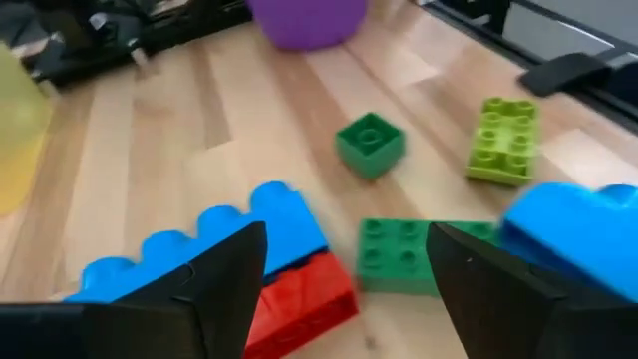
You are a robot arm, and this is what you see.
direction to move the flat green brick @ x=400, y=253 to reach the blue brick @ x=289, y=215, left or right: left
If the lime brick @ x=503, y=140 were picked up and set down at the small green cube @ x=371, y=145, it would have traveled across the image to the left.
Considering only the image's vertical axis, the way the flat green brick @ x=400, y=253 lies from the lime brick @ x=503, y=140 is down.
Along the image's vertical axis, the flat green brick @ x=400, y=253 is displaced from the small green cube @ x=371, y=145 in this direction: down.
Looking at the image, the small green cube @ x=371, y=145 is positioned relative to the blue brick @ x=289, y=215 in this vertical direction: up.
